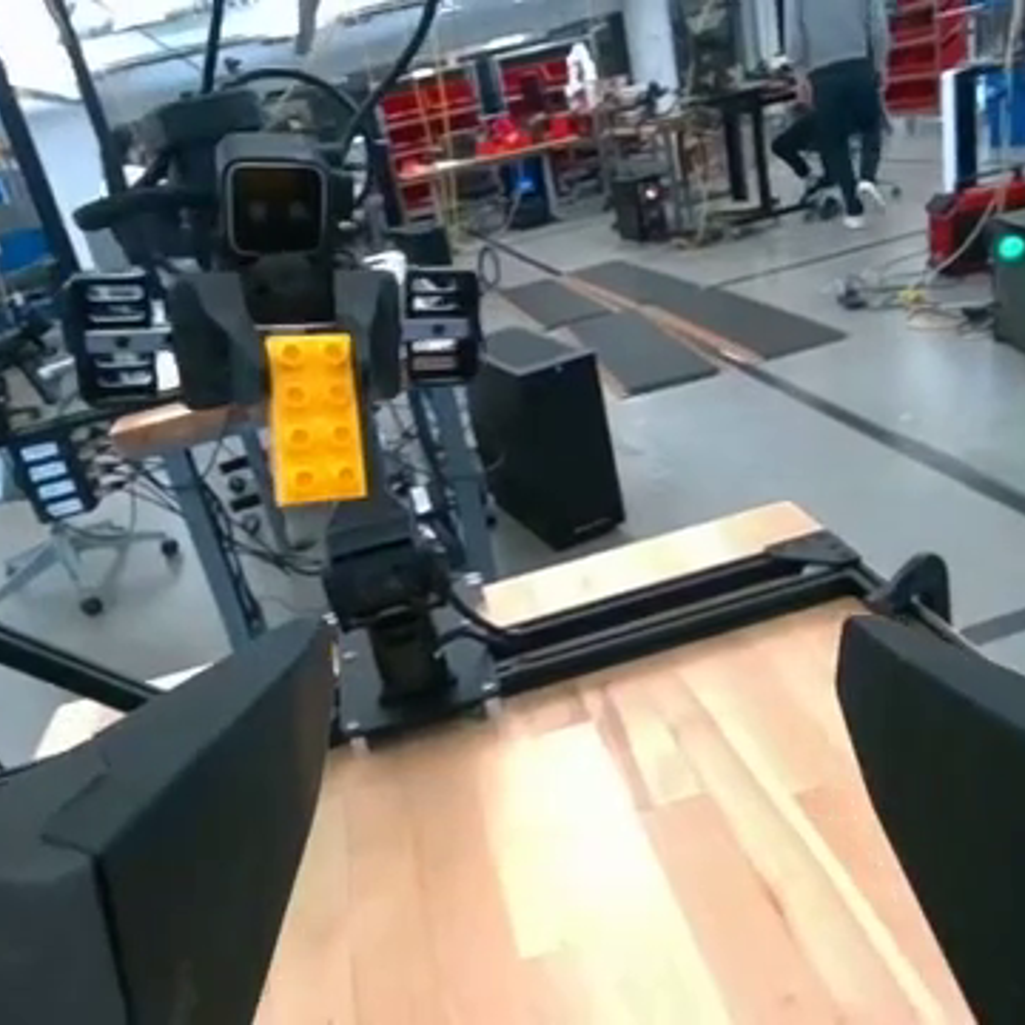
Depth of the block from the viewer? [centimeters] A rough figure will do. Tell me briefly. Answer: From the lens, the block is about 37 centimeters away.
I'd like to know the width of the block. [centimeters] A rough figure will do. Tell me briefly. Answer: The block has a width of 4 centimeters.
wondering how long the block is
[centimeters] A rough figure will do. Tell me briefly. Answer: At full length, the block measures close to 7 centimeters.
